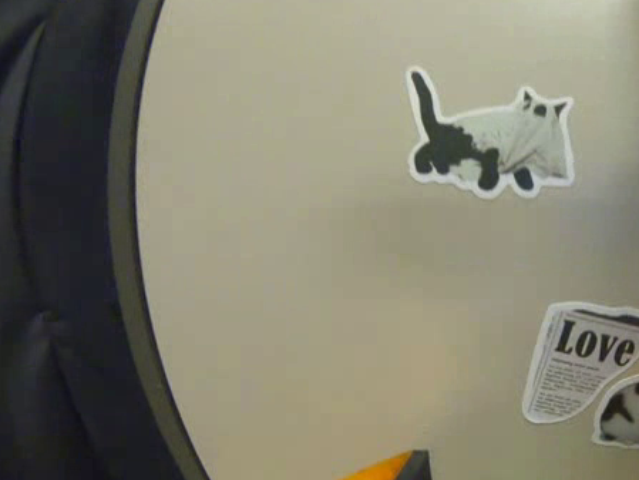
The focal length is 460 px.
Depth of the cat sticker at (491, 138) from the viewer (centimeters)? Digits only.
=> 13.5
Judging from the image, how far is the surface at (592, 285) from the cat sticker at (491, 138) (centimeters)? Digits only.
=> 6.5
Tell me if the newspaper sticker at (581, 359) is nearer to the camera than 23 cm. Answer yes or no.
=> yes
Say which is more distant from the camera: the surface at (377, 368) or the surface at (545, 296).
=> surface at (377, 368)
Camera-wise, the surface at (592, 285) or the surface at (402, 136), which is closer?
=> surface at (592, 285)
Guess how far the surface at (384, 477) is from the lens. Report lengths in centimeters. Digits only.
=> 13.0
